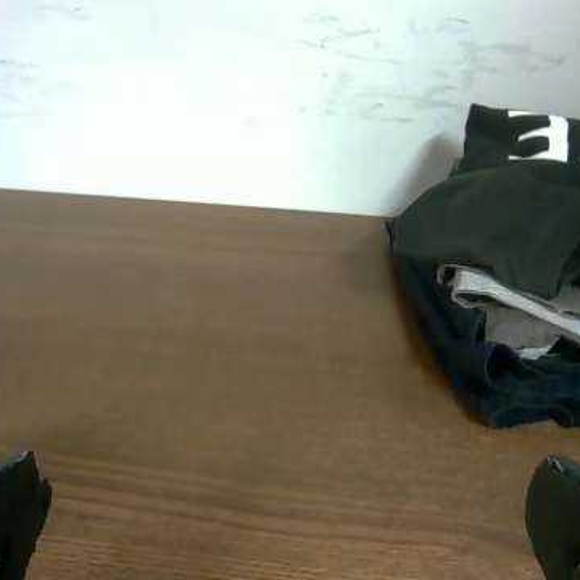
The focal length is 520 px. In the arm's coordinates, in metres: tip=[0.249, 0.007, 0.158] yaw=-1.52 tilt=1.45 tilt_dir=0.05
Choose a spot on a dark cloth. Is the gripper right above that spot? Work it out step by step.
Dark cloth: pixel (574, 387)
Going straight down, the gripper lands: below the image
Error right in the image ~ 0.195 m
Error up in the image ~ 0.197 m
Image right, in the arm's axes = (cos(yaw), sin(yaw)) = (cos(-1.52), sin(-1.52)) = (0.051, -0.999)
Image up, in the arm's axes = (-sin(yaw), cos(yaw)) = (0.999, 0.051)
Move = error right * image right + error up * image up = 0.195 * (0.051, -0.999) + 0.197 * (0.999, 0.051) = (0.207, -0.185) m
Target = tip + move = (0.249, 0.007) + (0.207, -0.185) = (0.456, -0.178) m
Distance to move = sqrt(0.207**2 + (-0.185)**2) = 0.278 m
Lined up (within 0.02 m)? 0.278 >= 0.02, so no
